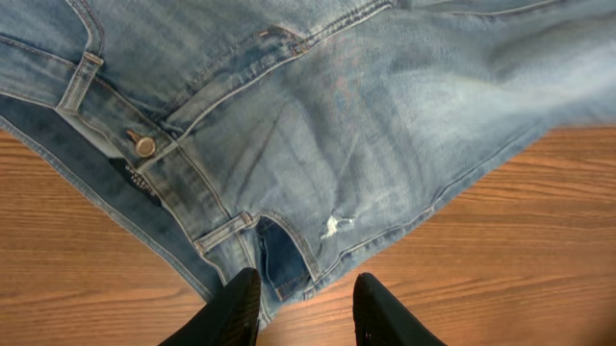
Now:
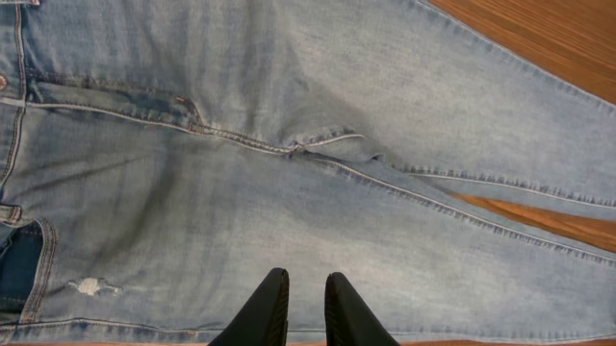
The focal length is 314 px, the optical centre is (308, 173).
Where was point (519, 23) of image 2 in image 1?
out of view
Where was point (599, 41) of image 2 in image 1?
out of view
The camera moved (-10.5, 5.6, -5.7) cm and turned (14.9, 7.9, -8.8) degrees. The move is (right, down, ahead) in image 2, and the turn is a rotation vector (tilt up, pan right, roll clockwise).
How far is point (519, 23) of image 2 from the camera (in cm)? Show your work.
In image 1: out of view, so can't triangulate
Depth by eye: about 37.3 cm
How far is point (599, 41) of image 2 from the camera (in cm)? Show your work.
In image 1: out of view, so can't triangulate
Depth by eye: about 40.8 cm
